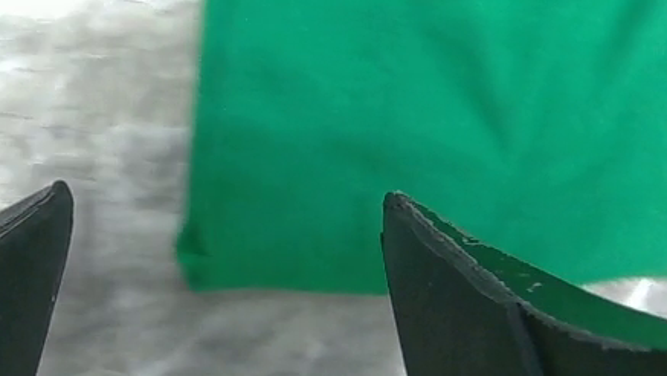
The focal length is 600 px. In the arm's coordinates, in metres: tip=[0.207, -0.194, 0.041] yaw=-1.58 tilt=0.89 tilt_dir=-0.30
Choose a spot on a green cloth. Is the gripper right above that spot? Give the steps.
Green cloth: at (472, 9)
Where the gripper would land: (194, 187)
Gap right in the picture ≈ 0.088 m
Gap up in the picture ≈ 0.057 m
Picture right, in the arm's axes = (cos(yaw), sin(yaw)) = (cos(-1.58), sin(-1.58)) = (-0.009, -1.000)
Picture up, in the arm's axes = (-sin(yaw), cos(yaw)) = (1.000, -0.009)
Move = gap right × picture right + gap up × picture up = 0.088 × (-0.009, -1.000) + 0.057 × (1.000, -0.009) = (0.056, -0.089) m
Target = tip + move = (0.207, -0.194) + (0.056, -0.089) = (0.263, -0.283) m
Length of the move = √(0.056² + (-0.089)²) = 0.105 m
Lined up (within 0.02 m)? 0.105 ≥ 0.02, so no
